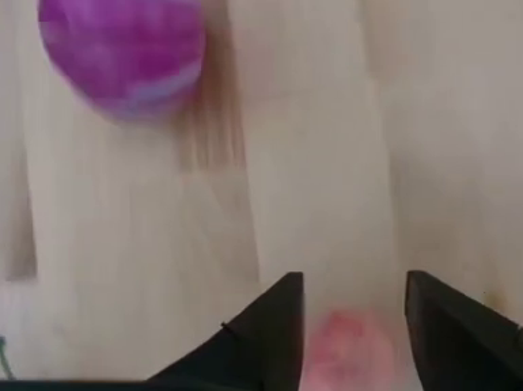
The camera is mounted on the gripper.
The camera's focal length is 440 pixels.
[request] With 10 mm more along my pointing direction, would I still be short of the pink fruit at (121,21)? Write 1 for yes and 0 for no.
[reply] 1
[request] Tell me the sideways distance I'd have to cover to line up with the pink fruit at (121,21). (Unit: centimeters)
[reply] Close to 5.9 cm left.
